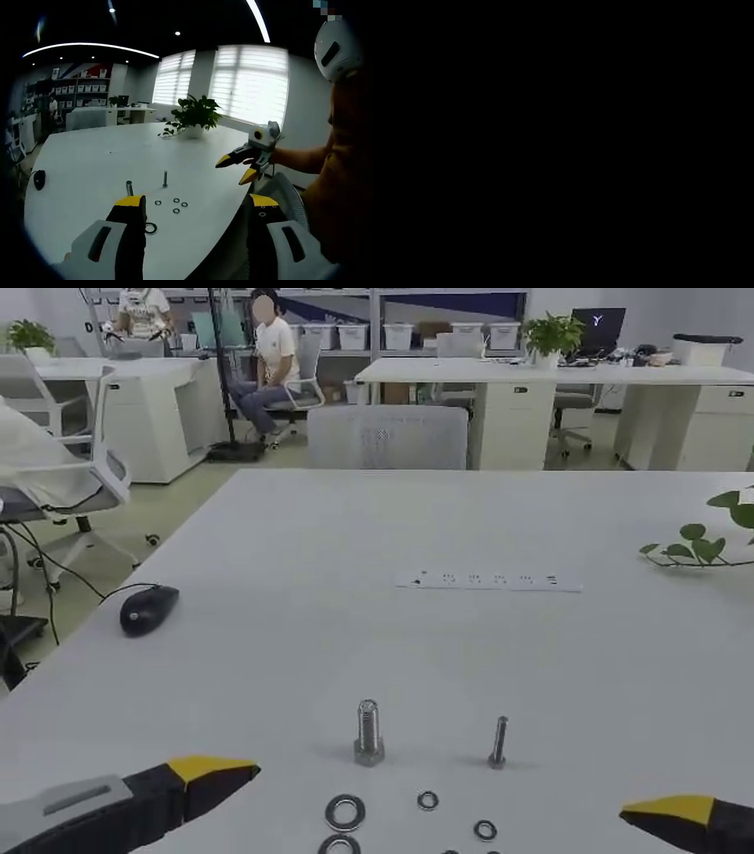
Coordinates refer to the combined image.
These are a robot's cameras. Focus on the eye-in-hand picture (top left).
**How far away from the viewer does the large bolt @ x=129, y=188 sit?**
About 27 cm

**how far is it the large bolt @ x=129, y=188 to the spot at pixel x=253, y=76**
About 268 cm

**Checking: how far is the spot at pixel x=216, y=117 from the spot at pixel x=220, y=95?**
About 180 cm

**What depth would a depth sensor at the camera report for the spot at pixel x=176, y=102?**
About 353 cm

